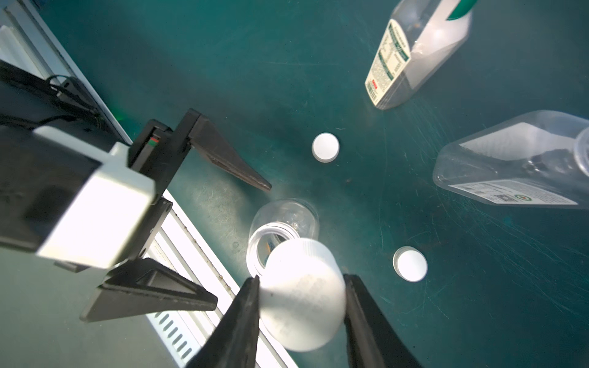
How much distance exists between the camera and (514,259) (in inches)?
10.86

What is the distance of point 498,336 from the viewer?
266 millimetres

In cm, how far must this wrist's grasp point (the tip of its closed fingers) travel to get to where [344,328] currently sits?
24.2

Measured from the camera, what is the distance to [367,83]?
1.002 ft

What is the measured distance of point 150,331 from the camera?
0.980 ft

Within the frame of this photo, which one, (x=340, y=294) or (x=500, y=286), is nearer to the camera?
(x=340, y=294)

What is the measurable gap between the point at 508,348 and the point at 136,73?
2.172ft

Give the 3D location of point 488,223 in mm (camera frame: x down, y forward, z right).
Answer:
(66, 284, 268)

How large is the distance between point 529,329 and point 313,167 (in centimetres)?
33.9

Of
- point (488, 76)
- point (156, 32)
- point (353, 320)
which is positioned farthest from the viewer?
point (156, 32)

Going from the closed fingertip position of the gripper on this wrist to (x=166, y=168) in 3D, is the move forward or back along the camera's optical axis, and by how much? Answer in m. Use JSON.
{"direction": "forward", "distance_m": 0.050}

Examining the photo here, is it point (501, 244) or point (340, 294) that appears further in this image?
point (501, 244)

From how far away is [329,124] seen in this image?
318 mm

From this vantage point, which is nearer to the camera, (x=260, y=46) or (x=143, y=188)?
(x=143, y=188)

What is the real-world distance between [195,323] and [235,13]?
46.2 cm

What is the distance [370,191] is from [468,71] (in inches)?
8.95

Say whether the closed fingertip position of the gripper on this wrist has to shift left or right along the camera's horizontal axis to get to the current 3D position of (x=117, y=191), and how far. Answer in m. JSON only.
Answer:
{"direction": "left", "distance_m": 0.065}

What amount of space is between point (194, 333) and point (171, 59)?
40.5cm

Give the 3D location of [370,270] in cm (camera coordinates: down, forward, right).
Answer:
(12.7, 28.7, 10.5)

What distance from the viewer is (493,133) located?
0.21m

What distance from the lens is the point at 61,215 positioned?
70 millimetres

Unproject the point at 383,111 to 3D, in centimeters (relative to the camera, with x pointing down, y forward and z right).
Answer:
(-8.7, 31.4, 13.5)

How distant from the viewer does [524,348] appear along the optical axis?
0.861 ft

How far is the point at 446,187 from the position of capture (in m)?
0.28

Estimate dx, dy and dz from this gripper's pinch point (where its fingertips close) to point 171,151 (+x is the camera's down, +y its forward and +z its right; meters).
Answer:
(-0.065, 0.051, -0.088)

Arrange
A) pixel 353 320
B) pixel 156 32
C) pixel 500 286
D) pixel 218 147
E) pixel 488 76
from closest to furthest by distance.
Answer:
1. pixel 353 320
2. pixel 218 147
3. pixel 500 286
4. pixel 488 76
5. pixel 156 32

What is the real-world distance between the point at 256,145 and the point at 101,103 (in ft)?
0.90
